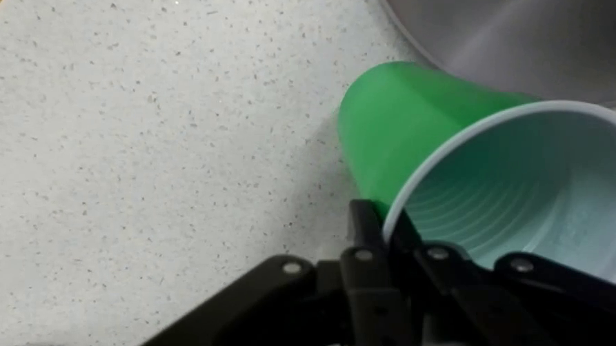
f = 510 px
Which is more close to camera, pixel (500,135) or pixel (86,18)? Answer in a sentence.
Pixel (500,135) is closer.

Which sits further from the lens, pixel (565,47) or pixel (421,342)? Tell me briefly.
Pixel (565,47), by depth.

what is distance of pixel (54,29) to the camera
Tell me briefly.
About 27.8 cm.

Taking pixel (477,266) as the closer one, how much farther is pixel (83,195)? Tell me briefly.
Roughly 18.4 cm farther from the camera.

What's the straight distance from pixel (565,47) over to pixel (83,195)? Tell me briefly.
Roughly 29.7 cm in a straight line.

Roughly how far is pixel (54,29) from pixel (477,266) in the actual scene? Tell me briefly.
~25.9 cm

